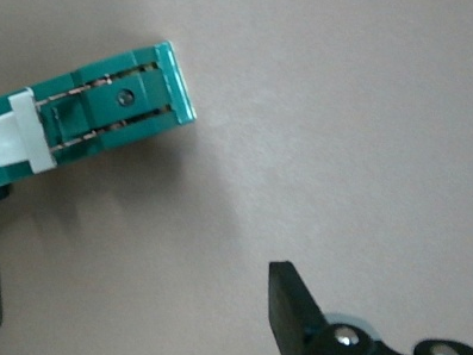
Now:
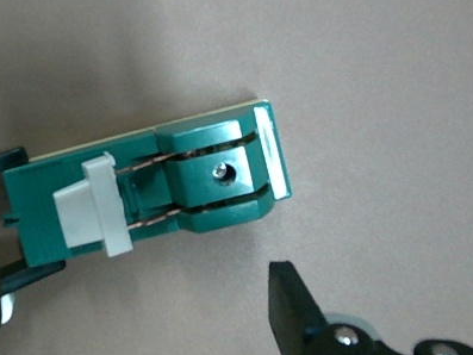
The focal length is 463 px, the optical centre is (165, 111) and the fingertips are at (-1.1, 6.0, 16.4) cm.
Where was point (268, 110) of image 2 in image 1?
[169, 48]
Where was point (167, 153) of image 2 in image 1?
[80, 85]
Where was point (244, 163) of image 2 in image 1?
[141, 87]
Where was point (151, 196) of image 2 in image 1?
[72, 124]
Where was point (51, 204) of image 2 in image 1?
out of view
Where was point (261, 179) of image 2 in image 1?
[159, 101]
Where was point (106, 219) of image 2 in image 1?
[29, 142]
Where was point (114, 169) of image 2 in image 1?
[34, 100]
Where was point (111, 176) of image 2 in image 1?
[31, 106]
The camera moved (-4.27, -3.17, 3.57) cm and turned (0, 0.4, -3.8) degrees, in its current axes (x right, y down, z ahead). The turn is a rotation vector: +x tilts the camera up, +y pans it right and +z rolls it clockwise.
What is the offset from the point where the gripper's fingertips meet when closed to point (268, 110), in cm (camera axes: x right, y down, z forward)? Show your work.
Same point in image 1: (169, 48)
Lens distortion: small
Without the rotation = (169, 48) rotated by (0, -0.4, 3.8) degrees = (170, 48)
Shift in x = 170 − 268 = -98 px
Pixels from centre = 170 − 165 = 5 px
Depth = (focal length × move right − pixels from centre × move ahead) ÷ shift = (463 × (-4.27) − 5 × 3.57) ÷ (-98) = (-1977.01 − 17.85) ÷ (-98) = -1994.86 ÷ (-98) = 20.4 cm
Right of the camera = (x − centre x) × depth ÷ focal length = (268 − 165) × 20.4 ÷ 463 = 4.5 cm
Down from the camera = (y − centre y) × depth ÷ focal length = (110 − 111) × 20.4 ÷ 463 = 0.0 cm
Offset = (right, down, depth) − fingertips = (4.5, 0.0, 20.4) − (-1.1, 6.0, 16.4) = (5.6, -6.0, 4.0) cm
Between the fingers? no
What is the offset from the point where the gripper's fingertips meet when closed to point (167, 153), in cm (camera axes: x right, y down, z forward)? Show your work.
Same point in image 1: (80, 85)
Lens distortion: small
Without the rotation = (80, 85) rotated by (0, -0.4, 3.8) degrees = (79, 79)
Shift in x = 79 − 167 = -88 px
Pixels from centre = 79 − 165 = -86 px
Depth = (focal length × move right − pixels from centre × move ahead) ÷ shift = (463 × (-4.27) − (-86) × 3.57) ÷ (-88) = (-1977.01 − (-307.02)) ÷ (-88) = -1669.99 ÷ (-88) = 19.0 cm
Right of the camera = (x − centre x) × depth ÷ focal length = (167 − 165) × 19.0 ÷ 463 = 0.1 cm
Down from the camera = (y − centre y) × depth ÷ focal length = (153 − 111) × 19.0 ÷ 463 = 1.7 cm
Offset = (right, down, depth) − fingertips = (0.1, 1.7, 19.0) − (-1.1, 6.0, 16.4) = (1.2, -4.3, 2.6) cm
Between the fingers? no
